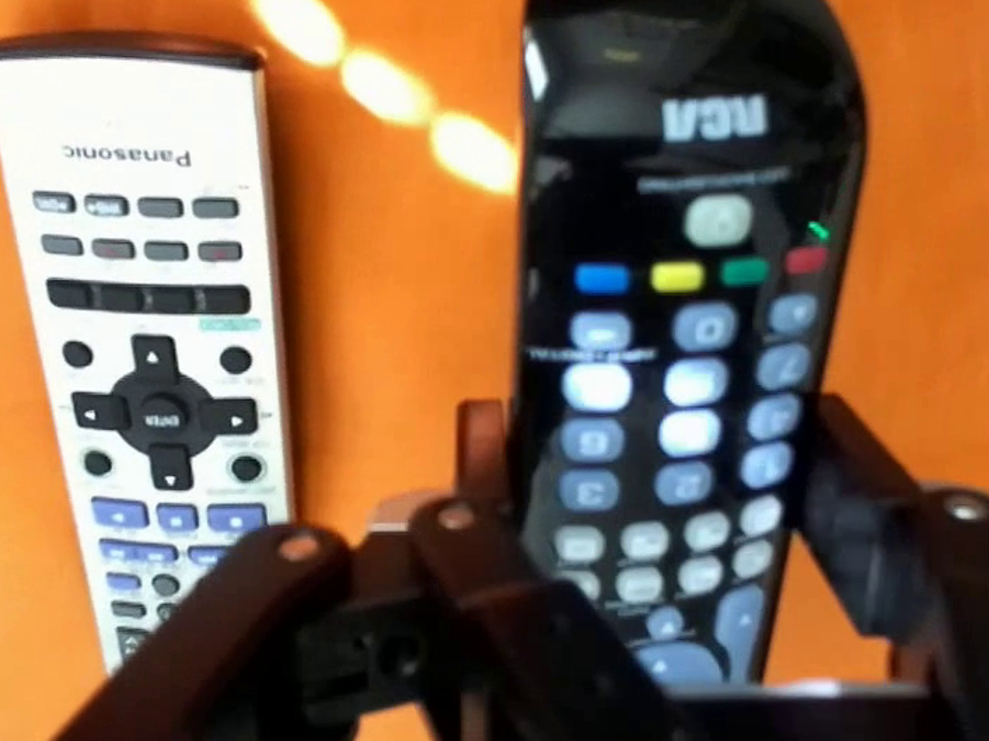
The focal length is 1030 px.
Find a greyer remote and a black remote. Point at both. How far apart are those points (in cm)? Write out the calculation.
Greyer remote: pixel (128, 109), depth ≈ 18.4 cm
Black remote: pixel (694, 109), depth ≈ 13.1 cm
Gap across the image ≈ 9.0 cm
Depth gap = 18.4 - 13.1 = 5.3 cm
Distance = sqrt(gap across the image^2 + depth gap^2) = sqrt(9.0^2 + 5.3^2) = 10.4 cm
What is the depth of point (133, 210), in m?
0.19
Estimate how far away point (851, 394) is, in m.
0.23
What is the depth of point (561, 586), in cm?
10.2
